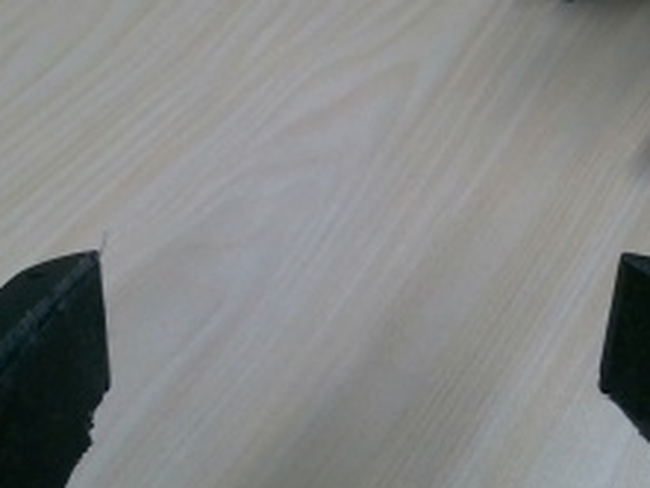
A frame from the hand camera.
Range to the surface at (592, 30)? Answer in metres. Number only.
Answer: 0.276
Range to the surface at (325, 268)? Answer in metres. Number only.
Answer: 0.215
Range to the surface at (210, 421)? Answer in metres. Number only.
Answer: 0.189
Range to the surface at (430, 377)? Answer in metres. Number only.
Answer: 0.198
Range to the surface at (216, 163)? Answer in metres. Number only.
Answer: 0.235
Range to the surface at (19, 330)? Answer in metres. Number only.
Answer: 0.073
